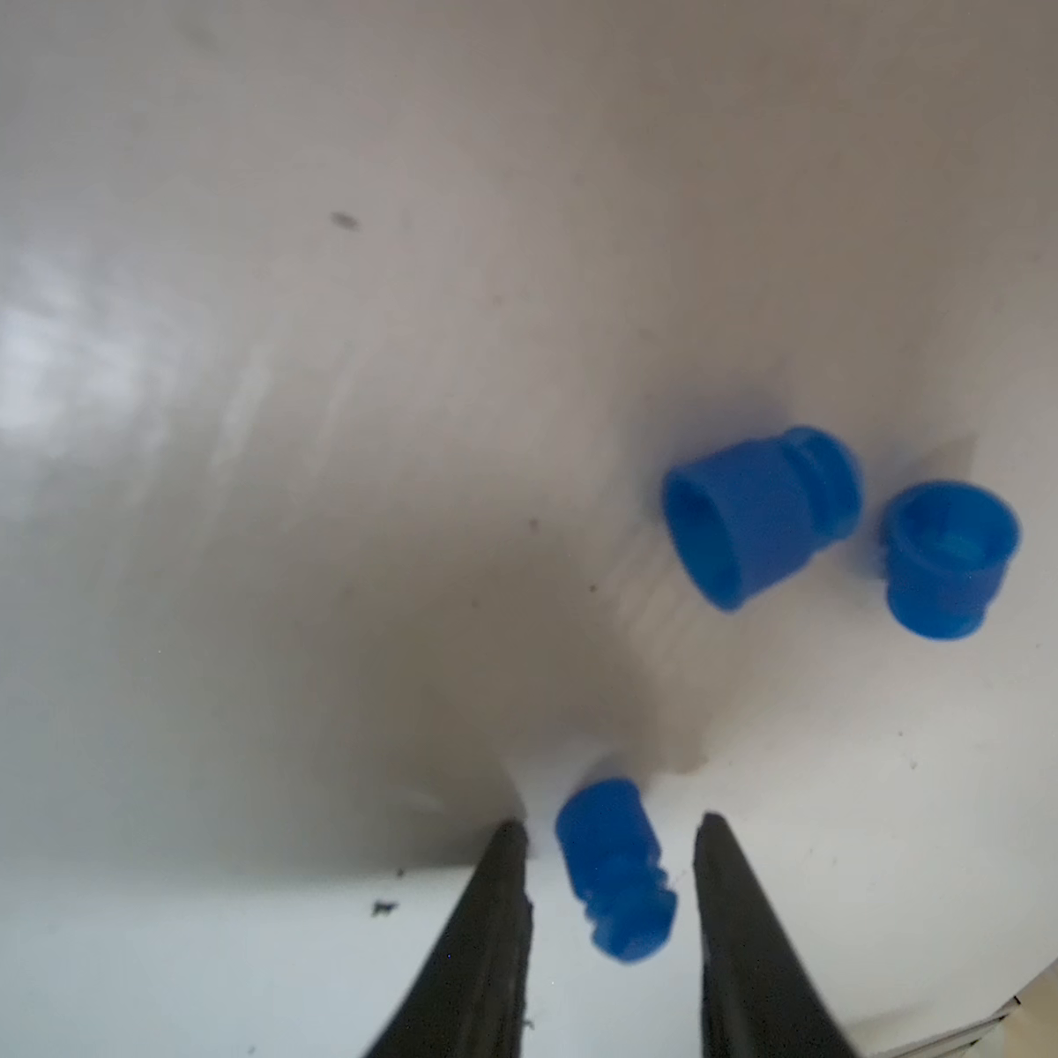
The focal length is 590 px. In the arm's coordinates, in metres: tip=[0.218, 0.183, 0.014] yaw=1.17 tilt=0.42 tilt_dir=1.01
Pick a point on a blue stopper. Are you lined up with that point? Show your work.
Blue stopper: pixel (634, 875)
Where the gripper would land: (602, 856)
Offset right in the image ≈ 0.001 m
Offset up in the image ≈ 0.007 m (measured in the arm's xy plane; from this camera angle, the point appears below the landing spot)
Image right, in the arm's axes = (cos(yaw), sin(yaw)) = (cos(1.17), sin(1.17)) = (0.390, 0.921)
Image up, in the arm's axes = (-sin(yaw), cos(yaw)) = (-0.921, 0.390)
Move = offset right × image right + offset up × image up = 0.001 × (0.390, 0.921) + 0.007 × (-0.921, 0.390) = (-0.006, 0.004) m
Goal = tip + move = (0.218, 0.183) + (-0.006, 0.004) = (0.212, 0.187) m
Length of the move = √((-0.006)² + 0.004²) = 0.007 m
Lined up (within 0.02 m)? 0.007 < 0.02, so yes
